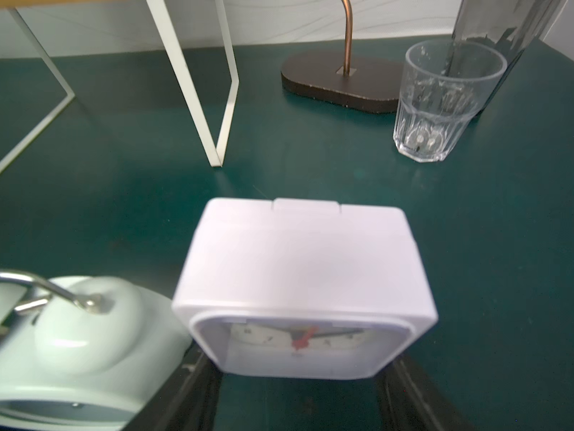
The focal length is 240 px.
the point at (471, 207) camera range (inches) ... 9
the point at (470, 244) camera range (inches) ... 8
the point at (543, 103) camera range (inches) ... 13
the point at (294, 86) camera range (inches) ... 15
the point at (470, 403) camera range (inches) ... 6
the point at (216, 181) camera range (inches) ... 11
